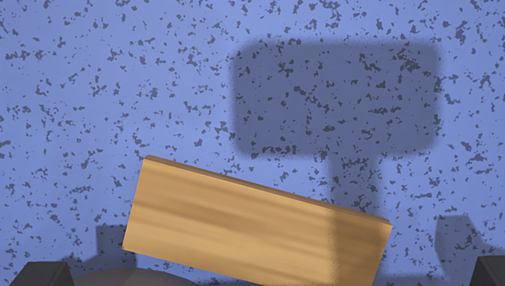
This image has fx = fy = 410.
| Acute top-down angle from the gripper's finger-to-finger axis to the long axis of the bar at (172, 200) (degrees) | 17 deg |
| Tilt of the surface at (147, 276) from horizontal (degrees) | 90 deg |
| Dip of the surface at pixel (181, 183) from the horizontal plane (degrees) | 0 deg |
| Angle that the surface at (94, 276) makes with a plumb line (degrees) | 0 deg |
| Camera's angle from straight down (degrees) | 10 deg |
